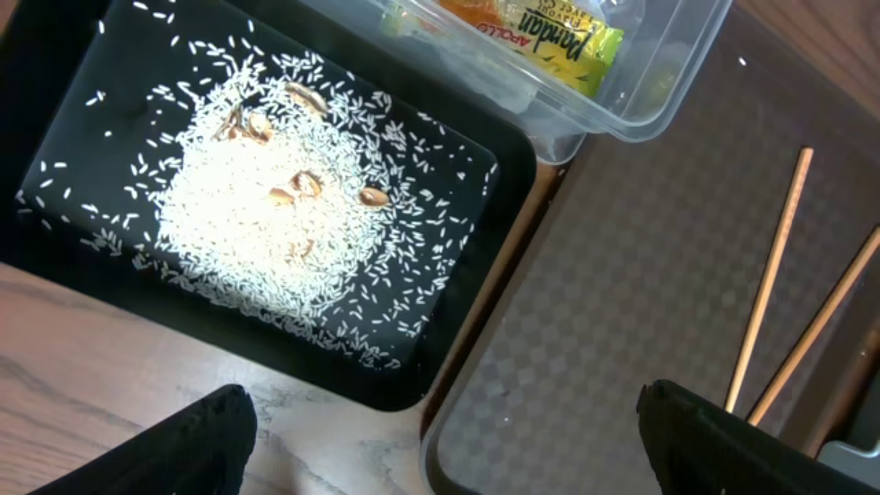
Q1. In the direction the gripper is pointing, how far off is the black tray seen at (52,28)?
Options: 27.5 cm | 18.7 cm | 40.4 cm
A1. 18.7 cm

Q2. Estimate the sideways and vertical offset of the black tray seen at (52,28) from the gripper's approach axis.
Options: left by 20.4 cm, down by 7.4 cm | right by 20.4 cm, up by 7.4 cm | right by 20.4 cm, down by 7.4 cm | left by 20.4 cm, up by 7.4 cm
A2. left by 20.4 cm, up by 7.4 cm

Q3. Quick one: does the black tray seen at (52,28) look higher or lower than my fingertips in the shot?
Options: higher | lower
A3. higher

